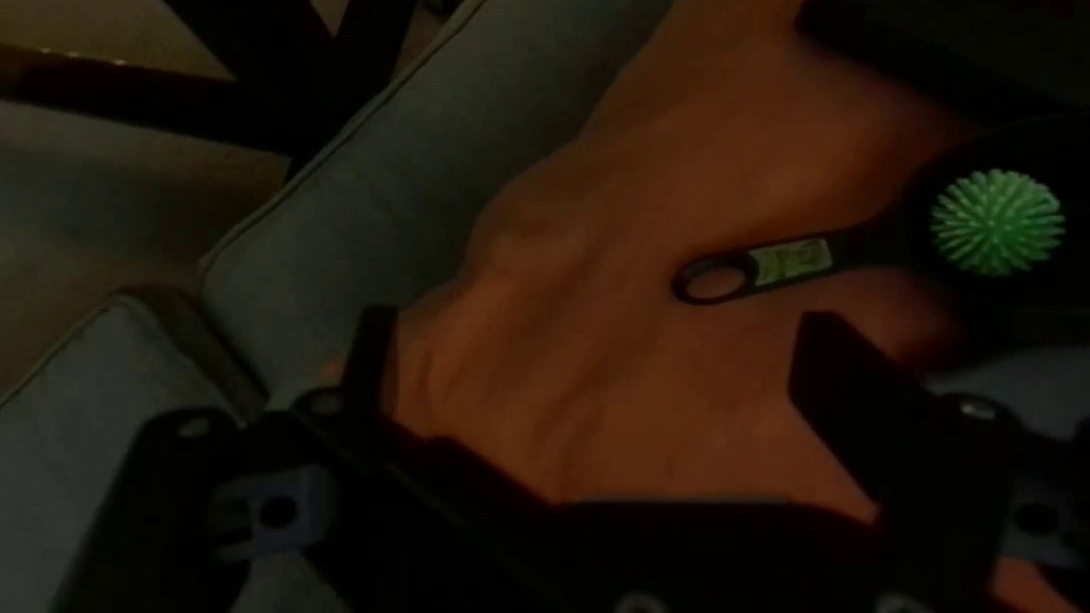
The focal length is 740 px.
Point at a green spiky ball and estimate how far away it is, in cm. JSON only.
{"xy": [998, 222], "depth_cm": 25.0}
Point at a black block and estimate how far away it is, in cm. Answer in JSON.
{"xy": [950, 20], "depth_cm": 28.2}
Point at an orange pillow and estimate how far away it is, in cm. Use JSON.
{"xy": [609, 222], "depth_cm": 32.3}
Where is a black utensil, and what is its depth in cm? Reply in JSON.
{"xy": [894, 236], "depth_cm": 25.9}
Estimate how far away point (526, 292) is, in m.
0.33
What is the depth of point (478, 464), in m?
0.09
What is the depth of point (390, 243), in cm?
50.8
